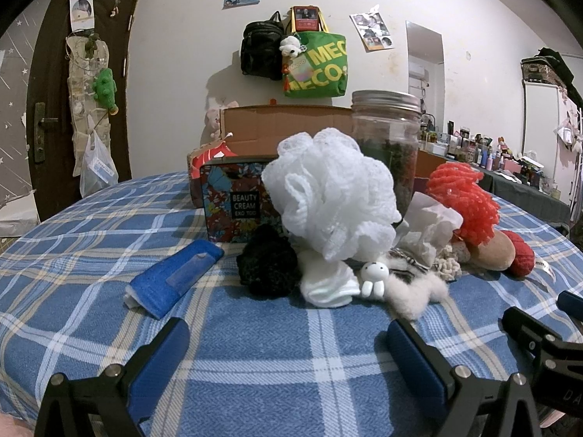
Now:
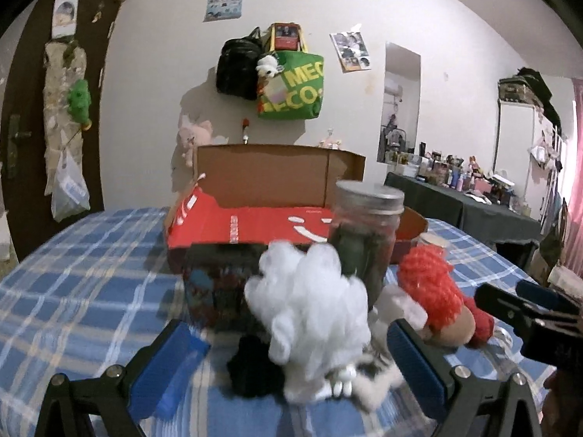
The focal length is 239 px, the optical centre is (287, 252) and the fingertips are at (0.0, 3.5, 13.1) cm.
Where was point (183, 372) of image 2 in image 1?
[188, 268]
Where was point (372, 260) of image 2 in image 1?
[396, 169]
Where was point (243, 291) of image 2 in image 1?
[260, 182]
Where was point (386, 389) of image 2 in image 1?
[426, 296]
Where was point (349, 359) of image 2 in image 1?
[378, 235]
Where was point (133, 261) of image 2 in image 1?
[157, 203]
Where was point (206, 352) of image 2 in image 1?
[218, 258]
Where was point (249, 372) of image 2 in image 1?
[259, 259]
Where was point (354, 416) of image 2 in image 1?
[388, 325]
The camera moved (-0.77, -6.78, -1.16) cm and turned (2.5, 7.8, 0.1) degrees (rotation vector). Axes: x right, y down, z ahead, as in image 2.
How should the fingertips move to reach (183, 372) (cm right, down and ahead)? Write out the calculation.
In image 1: (188, 268)
Lens distortion: too large to triangulate
Depth ≈ 14.1 cm
Right of the camera ≈ -7.3 cm
Down from the camera ≈ 8.4 cm
Offset = (right, down, depth) − fingertips = (-7.3, 8.4, 14.1) − (0.0, 3.5, 13.1) = (-7.3, 4.9, 1.0) cm
Is that point where the fingertips would close? no
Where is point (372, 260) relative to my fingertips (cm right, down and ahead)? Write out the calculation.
In image 1: (396, 169)
Lens distortion: too large to triangulate
Depth ≈ 17.8 cm
Right of the camera ≈ 6.6 cm
Down from the camera ≈ 0.6 cm
Offset = (right, down, depth) − fingertips = (6.6, 0.6, 17.8) − (0.0, 3.5, 13.1) = (6.6, -2.9, 4.7) cm
Is that point where the fingertips would close? no
